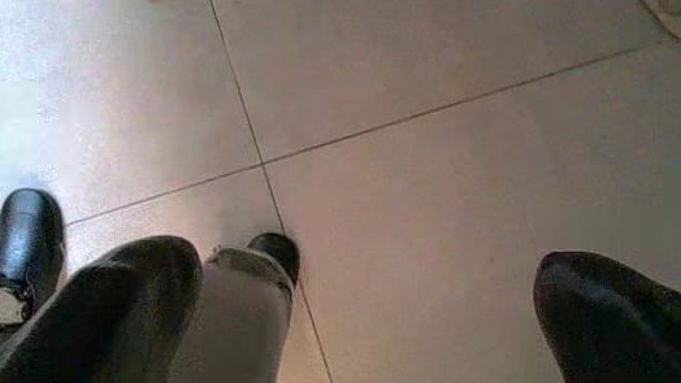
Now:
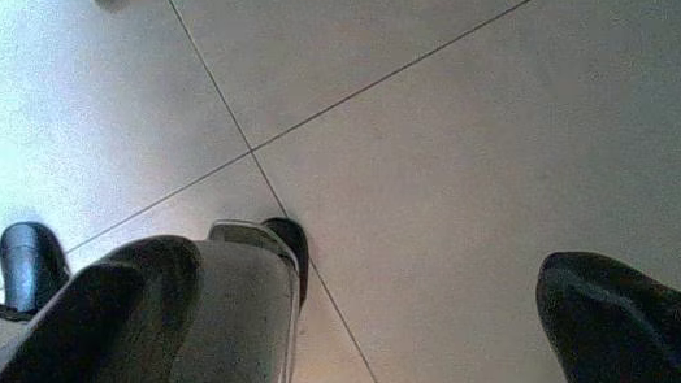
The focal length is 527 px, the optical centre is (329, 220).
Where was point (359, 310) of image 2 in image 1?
[336, 337]
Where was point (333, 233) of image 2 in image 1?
[325, 257]
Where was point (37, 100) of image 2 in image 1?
[61, 72]
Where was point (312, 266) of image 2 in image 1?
[299, 285]
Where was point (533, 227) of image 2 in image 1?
[515, 288]
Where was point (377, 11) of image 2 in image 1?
[408, 54]
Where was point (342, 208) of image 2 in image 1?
[339, 235]
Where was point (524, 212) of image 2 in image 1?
[509, 271]
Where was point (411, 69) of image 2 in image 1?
[429, 116]
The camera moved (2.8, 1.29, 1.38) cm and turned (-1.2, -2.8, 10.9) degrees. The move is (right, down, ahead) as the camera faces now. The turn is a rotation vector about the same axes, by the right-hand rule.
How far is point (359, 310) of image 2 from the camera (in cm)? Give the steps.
Match in image 1: (336, 337)
Lens distortion: small
Without the rotation = (336, 337) rotated by (1.2, 2.8, -10.9) degrees = (382, 320)
Parallax in x = 382 - 359 = 23 px
Pixels from centre = 382 - 329 = 53 px
Depth = (focal length * move right - pixels from centre * move ahead) / parallax = (527 * 2.8 - 53 * 1.38) / 23 = (1475.6 - 73.14) / 23 = 1402.46 / 23 = 61.0 cm
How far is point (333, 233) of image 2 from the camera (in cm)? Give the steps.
Match in image 1: (325, 257)
Lens distortion: small
Without the rotation = (325, 257) rotated by (1.2, 2.8, -10.9) degrees = (357, 244)
Parallax in x = 357 - 333 = 24 px
Pixels from centre = 357 - 329 = 28 px
Depth = (focal length * move right - pixels from centre * move ahead) / parallax = (527 * 2.8 - 28 * 1.38) / 24 = (1475.6 - 38.64) / 24 = 1436.96 / 24 = 59.9 cm
